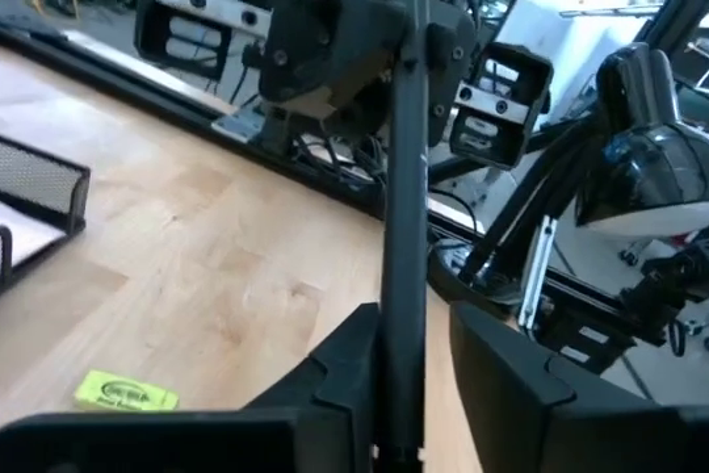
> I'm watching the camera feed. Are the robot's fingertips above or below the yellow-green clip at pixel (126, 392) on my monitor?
Above.
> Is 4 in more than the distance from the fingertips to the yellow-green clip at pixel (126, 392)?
No.
